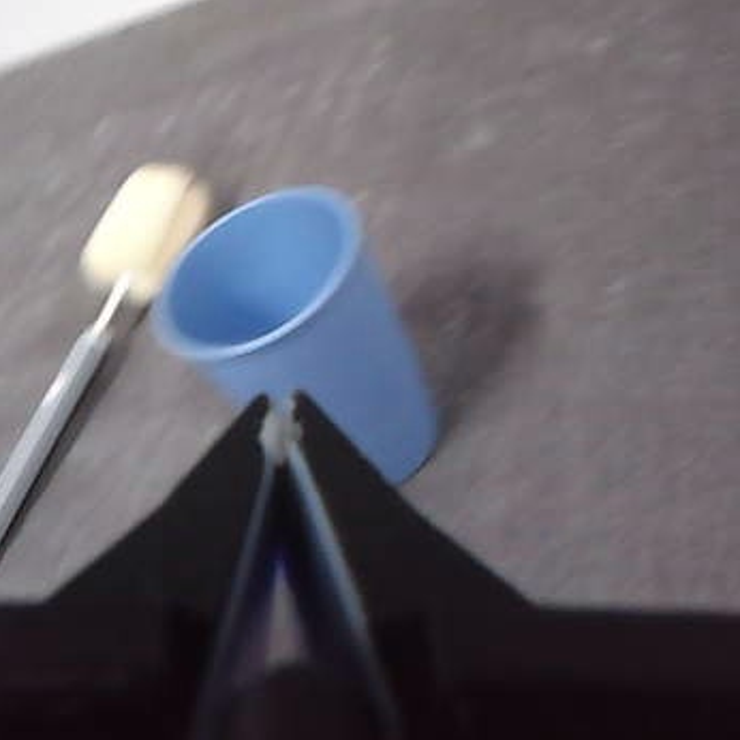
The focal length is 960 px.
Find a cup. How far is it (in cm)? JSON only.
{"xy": [276, 304], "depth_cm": 39.7}
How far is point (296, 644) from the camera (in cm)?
34.1
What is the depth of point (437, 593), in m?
0.081
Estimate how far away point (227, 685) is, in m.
0.085
